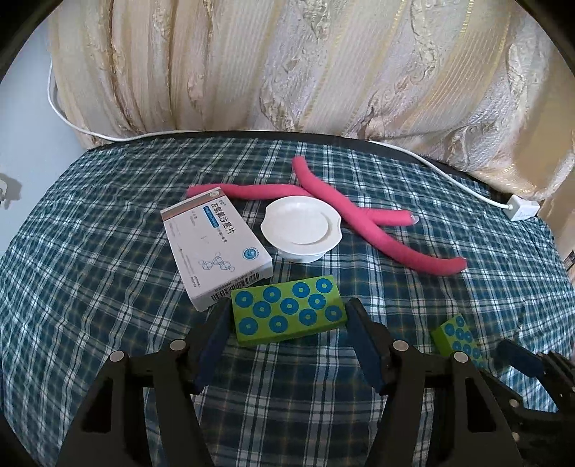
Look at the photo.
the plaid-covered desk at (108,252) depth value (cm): 16.6
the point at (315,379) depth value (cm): 11.6
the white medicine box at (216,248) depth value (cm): 15.5
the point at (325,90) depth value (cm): 27.8
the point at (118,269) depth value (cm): 15.5
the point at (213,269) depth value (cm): 14.4
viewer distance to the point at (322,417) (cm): 10.0
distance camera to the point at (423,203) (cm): 24.3
